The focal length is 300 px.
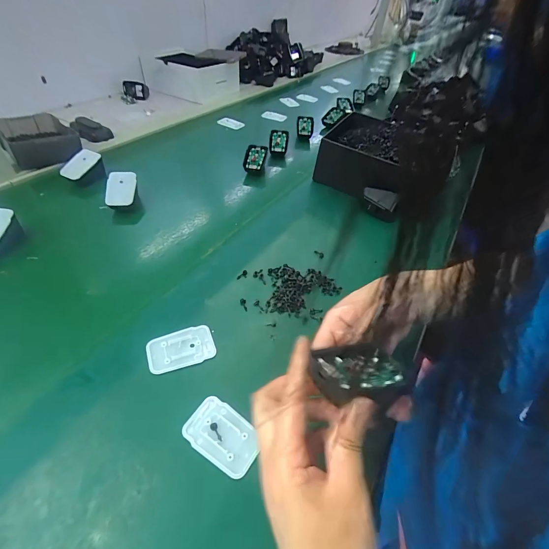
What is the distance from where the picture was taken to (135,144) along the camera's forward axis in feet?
2.26

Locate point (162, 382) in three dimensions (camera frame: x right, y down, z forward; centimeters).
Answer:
(-11.5, 11.1, 30.2)

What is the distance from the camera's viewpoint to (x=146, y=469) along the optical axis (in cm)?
25.8

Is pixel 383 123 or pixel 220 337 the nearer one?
pixel 220 337

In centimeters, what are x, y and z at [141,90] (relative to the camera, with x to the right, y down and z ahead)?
(-38.3, -53.3, 85.4)

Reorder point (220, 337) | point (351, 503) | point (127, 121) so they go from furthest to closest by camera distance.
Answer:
point (127, 121) > point (220, 337) > point (351, 503)

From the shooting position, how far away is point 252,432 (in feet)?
0.91

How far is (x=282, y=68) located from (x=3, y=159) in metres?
0.96

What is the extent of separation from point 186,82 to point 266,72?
330mm

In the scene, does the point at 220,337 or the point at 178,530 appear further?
the point at 220,337

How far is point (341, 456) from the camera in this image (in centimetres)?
16.3

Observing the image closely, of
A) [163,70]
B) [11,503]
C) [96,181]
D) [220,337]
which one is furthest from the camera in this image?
[163,70]

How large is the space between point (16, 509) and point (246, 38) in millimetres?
1359

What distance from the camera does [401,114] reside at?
0.80 metres

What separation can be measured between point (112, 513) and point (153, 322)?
3.268 ft

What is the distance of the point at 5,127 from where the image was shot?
0.60 m

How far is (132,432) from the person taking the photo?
0.890 feet

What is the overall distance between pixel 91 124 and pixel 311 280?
24.74 inches

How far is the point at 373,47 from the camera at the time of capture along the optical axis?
171.5 cm

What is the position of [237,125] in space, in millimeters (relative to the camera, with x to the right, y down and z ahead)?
(-99, -405, 801)

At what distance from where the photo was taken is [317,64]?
1.25 metres

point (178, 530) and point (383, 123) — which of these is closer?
point (178, 530)

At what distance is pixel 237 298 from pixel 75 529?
0.818ft
